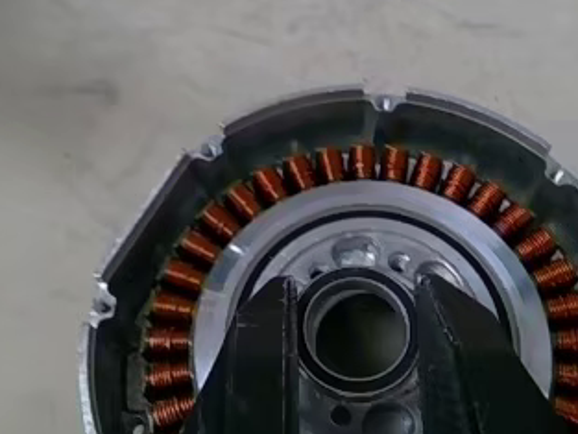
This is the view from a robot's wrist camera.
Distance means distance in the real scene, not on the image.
**Question:** Distance of point [447, 407] relative to point [15, 420]? Tell me briefly.
**Answer:** About 94 mm, straight-line.

**Question:** the depth at point [132, 351]? Tell me briefly.
**Answer:** Its depth is about 121 mm.

**Question:** Next, the distance between point [440, 405] and point [453, 95]. Tell me briefly.
**Answer:** Approximately 103 mm.

